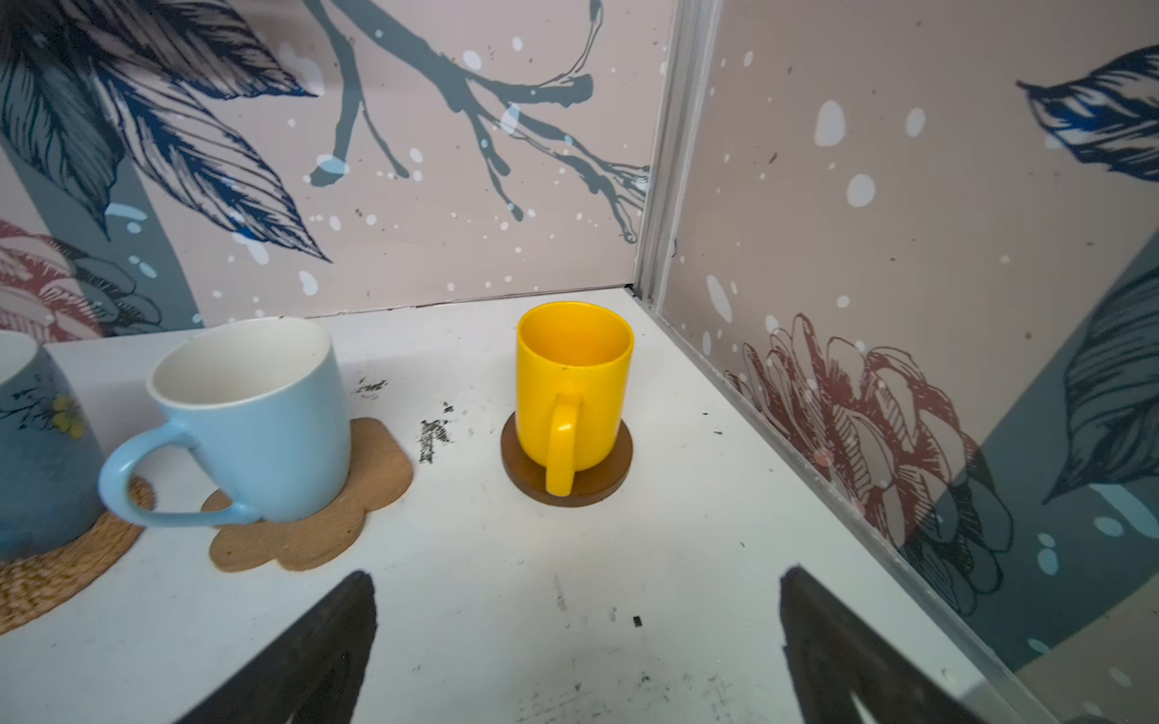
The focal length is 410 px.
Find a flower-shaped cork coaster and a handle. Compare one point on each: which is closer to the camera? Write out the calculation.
Flower-shaped cork coaster: pixel (303, 544), depth ≈ 25.5 cm
Handle: pixel (561, 433), depth ≈ 23.1 cm
Depths: 23.1 < 25.5
Closer: handle
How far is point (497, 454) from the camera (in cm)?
33.3
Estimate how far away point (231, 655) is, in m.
0.211
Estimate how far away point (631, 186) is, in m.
0.569
